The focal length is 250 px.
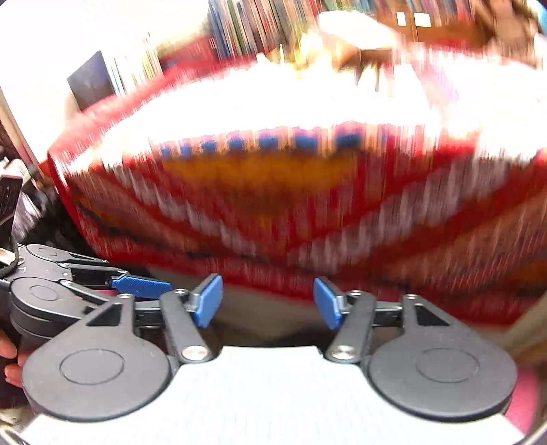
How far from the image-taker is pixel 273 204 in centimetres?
23.3

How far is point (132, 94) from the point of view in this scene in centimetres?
56.3

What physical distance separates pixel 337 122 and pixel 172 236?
28.2 cm

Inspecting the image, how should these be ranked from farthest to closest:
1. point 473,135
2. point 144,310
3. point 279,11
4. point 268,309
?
point 279,11 > point 268,309 > point 473,135 > point 144,310

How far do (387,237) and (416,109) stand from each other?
117 mm

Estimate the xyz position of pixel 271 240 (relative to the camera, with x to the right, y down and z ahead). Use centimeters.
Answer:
(0.2, 2.4, 27.6)

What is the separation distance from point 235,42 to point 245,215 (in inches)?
27.45

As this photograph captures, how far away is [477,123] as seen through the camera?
14.7 cm

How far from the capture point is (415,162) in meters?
0.15

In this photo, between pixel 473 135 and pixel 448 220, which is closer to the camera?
pixel 473 135

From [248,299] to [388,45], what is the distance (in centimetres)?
54.3

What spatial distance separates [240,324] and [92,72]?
0.86 m

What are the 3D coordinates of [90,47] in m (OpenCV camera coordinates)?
(-0.668, -0.633, 0.603)

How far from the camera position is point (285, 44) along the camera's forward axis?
629mm

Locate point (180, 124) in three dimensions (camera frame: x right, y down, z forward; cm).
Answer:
(-12.3, -12.9, 32.1)

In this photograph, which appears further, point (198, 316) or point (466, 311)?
point (466, 311)

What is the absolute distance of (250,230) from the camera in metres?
0.28

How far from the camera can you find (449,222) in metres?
0.16

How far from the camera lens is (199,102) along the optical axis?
389 millimetres

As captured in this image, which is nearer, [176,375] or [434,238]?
[176,375]

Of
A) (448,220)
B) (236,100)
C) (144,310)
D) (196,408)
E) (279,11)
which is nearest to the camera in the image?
(196,408)

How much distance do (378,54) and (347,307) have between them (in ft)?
1.15

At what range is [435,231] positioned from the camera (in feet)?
0.58
